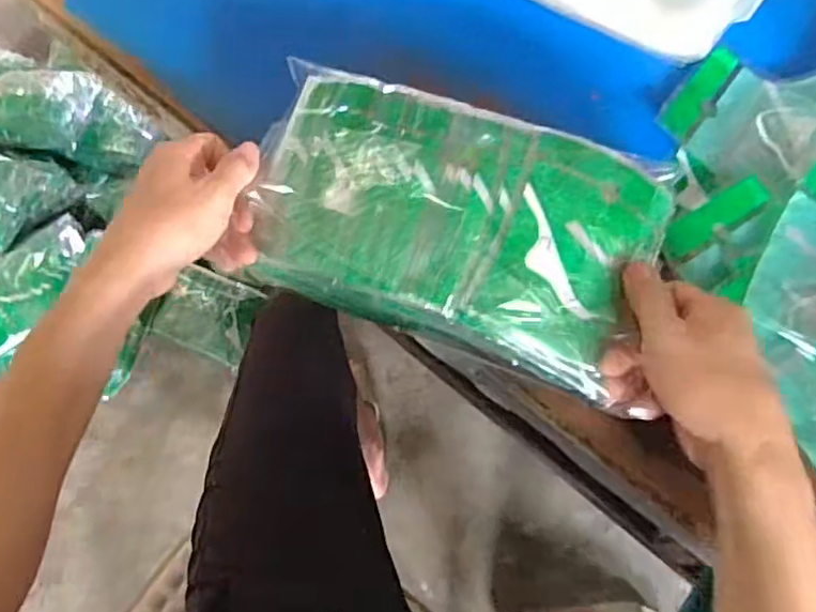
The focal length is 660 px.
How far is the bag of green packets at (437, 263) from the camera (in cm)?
41.5
